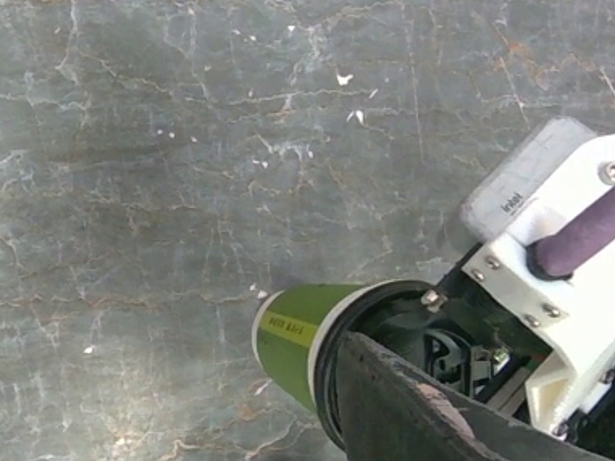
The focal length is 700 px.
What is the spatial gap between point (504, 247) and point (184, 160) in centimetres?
27.7

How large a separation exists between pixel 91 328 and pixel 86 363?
2.1cm

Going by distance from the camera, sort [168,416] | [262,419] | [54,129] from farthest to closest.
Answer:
[262,419], [168,416], [54,129]

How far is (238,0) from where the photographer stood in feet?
1.373

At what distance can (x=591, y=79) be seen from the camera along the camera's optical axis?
54.8 cm

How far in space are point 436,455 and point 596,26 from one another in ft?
1.698

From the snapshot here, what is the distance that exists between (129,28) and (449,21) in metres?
0.216

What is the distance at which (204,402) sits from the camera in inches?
16.32

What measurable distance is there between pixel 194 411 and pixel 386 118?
22.2cm

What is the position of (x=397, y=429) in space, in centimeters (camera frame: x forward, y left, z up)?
(11.2, -1.4, -3.1)

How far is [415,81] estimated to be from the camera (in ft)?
1.569

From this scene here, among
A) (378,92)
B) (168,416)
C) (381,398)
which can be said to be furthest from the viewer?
(378,92)

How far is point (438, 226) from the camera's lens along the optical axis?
49.0cm

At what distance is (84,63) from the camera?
1.234 feet

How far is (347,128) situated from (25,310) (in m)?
0.228

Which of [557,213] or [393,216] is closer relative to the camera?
[557,213]

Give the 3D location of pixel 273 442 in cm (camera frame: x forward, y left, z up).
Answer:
(43.7, 2.2, -13.3)

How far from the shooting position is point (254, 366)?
43.0 centimetres

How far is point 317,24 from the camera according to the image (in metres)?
0.444

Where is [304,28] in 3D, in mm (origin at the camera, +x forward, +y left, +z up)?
(440, 4, 123)

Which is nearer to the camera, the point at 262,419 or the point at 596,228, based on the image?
the point at 596,228

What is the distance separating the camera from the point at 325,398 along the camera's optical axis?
32.5 centimetres

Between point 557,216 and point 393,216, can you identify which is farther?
point 393,216
